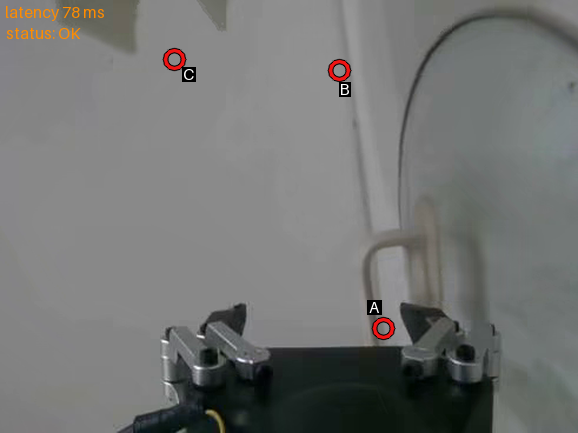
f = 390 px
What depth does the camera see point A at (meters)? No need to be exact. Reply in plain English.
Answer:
It's 0.56 meters away.
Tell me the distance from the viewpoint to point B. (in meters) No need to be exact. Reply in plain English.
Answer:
About 0.53 meters.
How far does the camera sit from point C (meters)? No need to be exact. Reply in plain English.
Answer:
Depth: 0.53 meters.
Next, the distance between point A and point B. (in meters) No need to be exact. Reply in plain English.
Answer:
0.37 meters or so.
